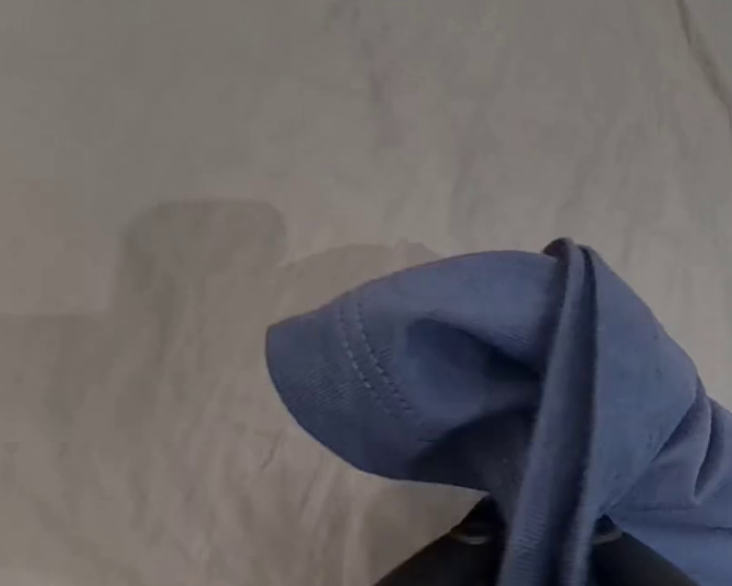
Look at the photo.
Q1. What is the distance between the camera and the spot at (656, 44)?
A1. Around 8.9 in.

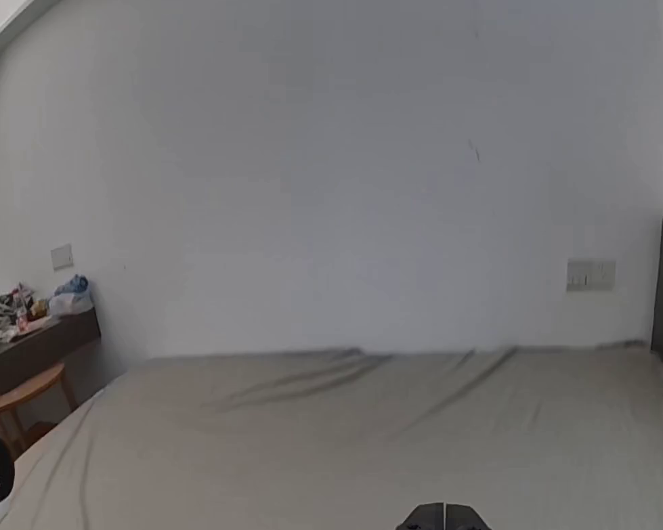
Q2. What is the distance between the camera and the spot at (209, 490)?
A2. Around 26.7 in.

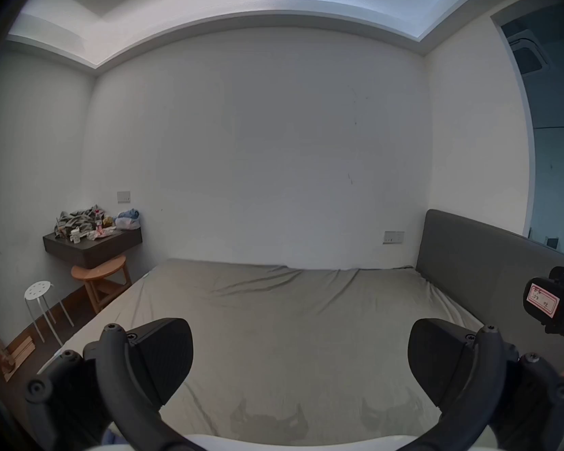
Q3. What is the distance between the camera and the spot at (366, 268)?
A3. Around 53.8 in.

